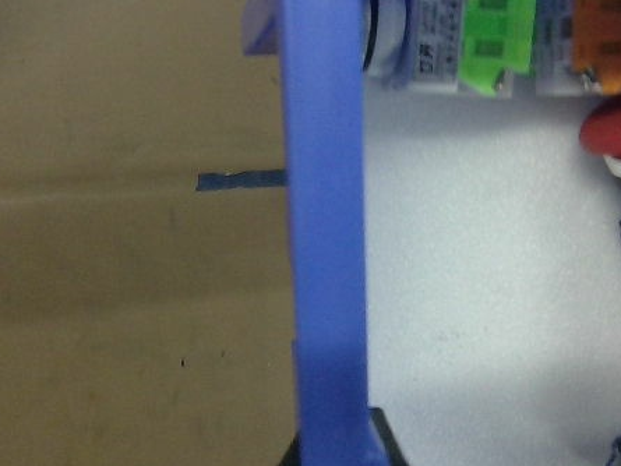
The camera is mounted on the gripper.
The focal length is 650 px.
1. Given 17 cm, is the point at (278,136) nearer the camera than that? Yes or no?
No
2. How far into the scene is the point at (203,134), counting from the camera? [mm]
~353 mm
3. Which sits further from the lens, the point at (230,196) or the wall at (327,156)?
The point at (230,196)
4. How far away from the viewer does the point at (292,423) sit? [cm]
~40.6 cm
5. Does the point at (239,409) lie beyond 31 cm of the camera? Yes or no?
Yes
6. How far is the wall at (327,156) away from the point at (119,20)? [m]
~0.275 m
